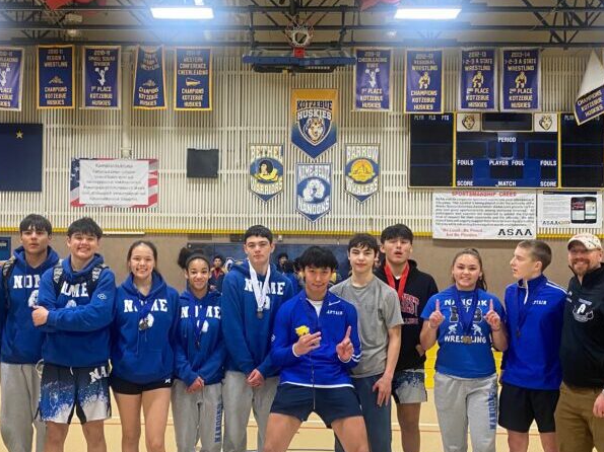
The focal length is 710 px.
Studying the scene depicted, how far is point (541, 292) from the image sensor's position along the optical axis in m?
4.90

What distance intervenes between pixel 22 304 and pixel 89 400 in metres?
0.91

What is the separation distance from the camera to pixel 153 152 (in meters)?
18.6

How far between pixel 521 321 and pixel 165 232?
47.5ft

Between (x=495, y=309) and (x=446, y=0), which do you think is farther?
(x=446, y=0)

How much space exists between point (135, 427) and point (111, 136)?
48.7 ft

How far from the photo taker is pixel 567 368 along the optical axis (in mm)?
4598

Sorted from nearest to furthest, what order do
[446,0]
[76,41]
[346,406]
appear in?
1. [346,406]
2. [446,0]
3. [76,41]

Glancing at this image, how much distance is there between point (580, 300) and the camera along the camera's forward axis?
15.1 ft

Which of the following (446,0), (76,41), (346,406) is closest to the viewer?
(346,406)

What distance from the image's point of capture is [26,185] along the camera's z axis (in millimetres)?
18276

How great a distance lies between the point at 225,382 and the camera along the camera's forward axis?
15.8 ft

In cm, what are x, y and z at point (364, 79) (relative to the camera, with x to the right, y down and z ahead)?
(150, -352, 1721)

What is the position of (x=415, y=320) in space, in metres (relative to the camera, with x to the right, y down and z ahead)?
(0.81, 0.68, 5.18)

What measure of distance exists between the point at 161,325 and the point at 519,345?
239 cm

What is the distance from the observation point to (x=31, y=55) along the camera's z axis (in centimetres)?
1863

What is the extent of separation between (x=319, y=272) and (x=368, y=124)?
1480 cm

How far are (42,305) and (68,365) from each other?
0.42 metres

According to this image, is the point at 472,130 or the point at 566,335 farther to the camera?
the point at 472,130

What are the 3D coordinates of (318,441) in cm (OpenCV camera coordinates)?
(15, 209, 697)

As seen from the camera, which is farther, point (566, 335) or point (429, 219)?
point (429, 219)

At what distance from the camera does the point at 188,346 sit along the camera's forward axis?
4851 mm

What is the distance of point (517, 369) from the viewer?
192 inches
